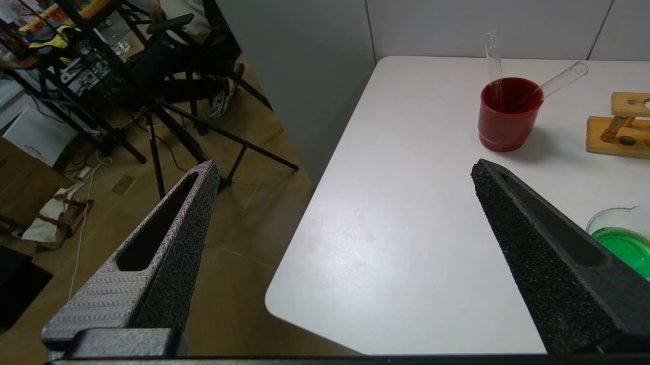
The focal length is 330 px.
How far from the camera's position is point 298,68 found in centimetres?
91.9

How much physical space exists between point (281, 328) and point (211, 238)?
23.30 inches

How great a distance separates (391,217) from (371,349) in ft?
0.64

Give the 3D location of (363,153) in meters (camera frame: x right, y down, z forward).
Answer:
(0.078, -0.050, 0.611)

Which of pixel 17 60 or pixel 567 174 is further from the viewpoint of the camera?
pixel 17 60

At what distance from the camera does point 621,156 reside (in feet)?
1.54

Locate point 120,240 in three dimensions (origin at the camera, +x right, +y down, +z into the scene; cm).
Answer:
(-111.2, 33.2, 179.6)

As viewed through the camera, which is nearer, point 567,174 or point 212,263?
point 567,174

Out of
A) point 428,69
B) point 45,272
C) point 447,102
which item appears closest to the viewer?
point 447,102

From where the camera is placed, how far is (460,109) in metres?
0.60

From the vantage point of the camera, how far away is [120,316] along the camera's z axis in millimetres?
65

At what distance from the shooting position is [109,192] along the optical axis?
2.09 metres

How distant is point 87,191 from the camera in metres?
2.17

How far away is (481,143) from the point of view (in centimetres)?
54.9

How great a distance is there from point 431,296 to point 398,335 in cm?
6.7

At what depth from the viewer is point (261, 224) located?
5.165 feet

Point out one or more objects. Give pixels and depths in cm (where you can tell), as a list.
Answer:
- dark red cup [508,114]: 46.1 cm
- beaker [622,238]

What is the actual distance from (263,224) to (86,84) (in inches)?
72.62
